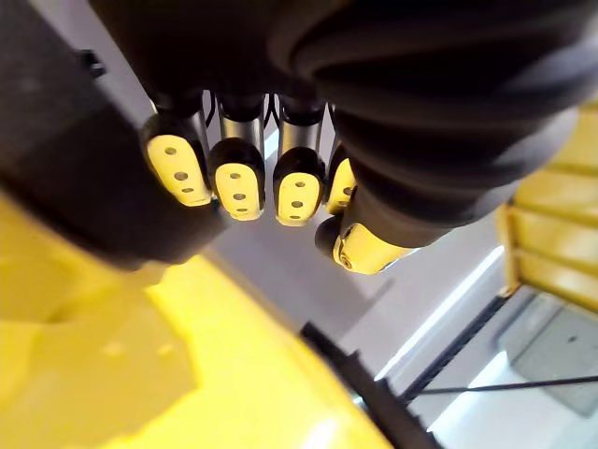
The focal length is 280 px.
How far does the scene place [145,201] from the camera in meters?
0.138

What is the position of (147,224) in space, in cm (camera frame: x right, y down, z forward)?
(-8.0, -0.5, 14.3)

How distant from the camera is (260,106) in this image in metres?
0.112

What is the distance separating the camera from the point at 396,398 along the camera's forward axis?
0.398m

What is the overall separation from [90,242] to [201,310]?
63 mm

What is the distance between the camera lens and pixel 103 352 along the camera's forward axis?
10.9cm

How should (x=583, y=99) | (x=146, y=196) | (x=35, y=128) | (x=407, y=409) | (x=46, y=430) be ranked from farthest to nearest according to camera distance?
(x=407, y=409), (x=146, y=196), (x=35, y=128), (x=46, y=430), (x=583, y=99)

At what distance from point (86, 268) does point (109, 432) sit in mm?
65

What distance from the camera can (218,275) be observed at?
0.676ft

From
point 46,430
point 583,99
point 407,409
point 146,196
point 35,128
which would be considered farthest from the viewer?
point 407,409

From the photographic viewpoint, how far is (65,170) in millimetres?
118

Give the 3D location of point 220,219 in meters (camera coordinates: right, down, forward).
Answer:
(-0.049, -0.008, 0.163)

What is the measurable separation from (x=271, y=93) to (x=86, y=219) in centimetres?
11.1

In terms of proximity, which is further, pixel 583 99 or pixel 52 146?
pixel 52 146

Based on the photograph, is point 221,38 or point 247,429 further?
point 247,429

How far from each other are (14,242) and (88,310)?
0.115ft

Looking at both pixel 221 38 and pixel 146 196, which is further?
pixel 146 196

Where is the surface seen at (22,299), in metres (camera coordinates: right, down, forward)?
(-0.098, 0.023, 0.097)

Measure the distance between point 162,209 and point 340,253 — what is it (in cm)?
9.4

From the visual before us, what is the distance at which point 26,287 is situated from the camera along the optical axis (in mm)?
99

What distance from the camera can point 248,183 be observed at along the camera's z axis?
0.346 ft

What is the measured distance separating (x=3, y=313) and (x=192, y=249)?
0.269ft

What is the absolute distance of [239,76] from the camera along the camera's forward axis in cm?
6.1
